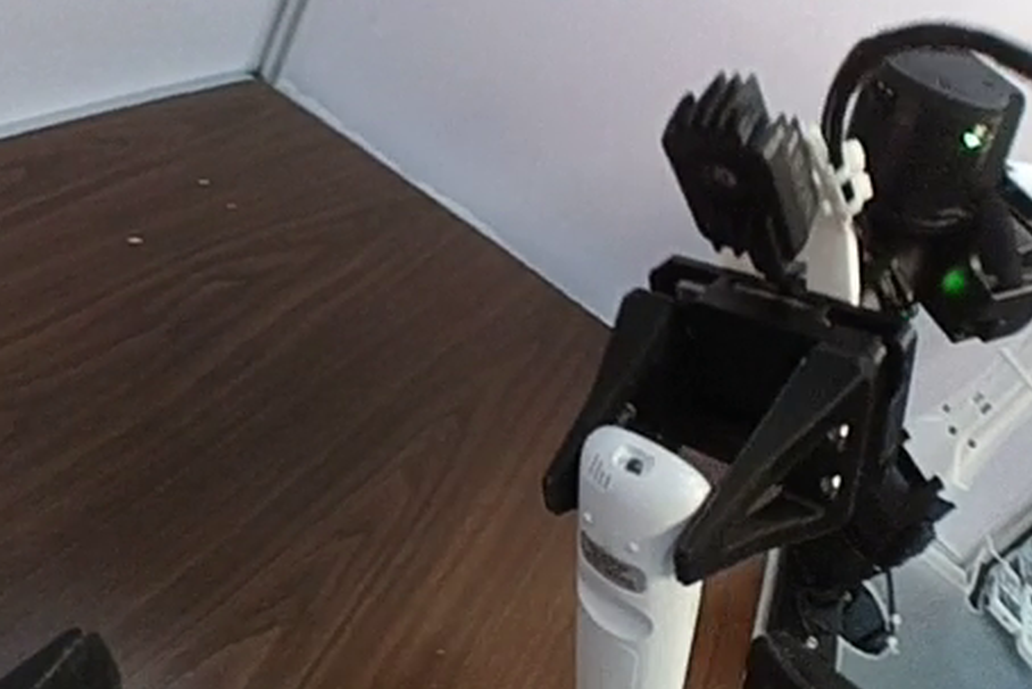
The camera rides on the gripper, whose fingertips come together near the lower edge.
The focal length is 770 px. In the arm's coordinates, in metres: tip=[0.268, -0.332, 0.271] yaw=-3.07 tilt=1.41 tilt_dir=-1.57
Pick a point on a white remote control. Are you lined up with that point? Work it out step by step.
White remote control: at (639, 494)
Spot straight below the gripper: below the image
Error right in the image ~ 0.079 m
Error up in the image ~ 0.087 m
Image right, in the arm's axes = (cos(yaw), sin(yaw)) = (cos(-3.07), sin(-3.07)) = (-0.997, -0.072)
Image up, in the arm's axes = (-sin(yaw), cos(yaw)) = (0.072, -0.997)
Move = error right * image right + error up * image up = 0.079 * (-0.997, -0.072) + 0.087 * (0.072, -0.997) = (-0.072, -0.092) m
New position = tip + move = (0.268, -0.332) + (-0.072, -0.092) = (0.196, -0.424) m
Distance to move = sqrt((-0.072)**2 + (-0.092)**2) = 0.117 m
Lined up (within 0.02 m)? 0.117 >= 0.02, so no
